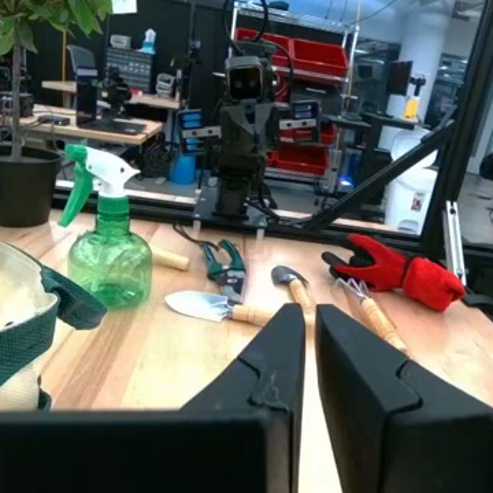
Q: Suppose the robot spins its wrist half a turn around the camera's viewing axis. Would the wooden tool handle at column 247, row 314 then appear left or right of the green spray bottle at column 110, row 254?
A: left
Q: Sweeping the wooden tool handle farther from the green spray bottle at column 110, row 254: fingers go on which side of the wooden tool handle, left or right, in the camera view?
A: left
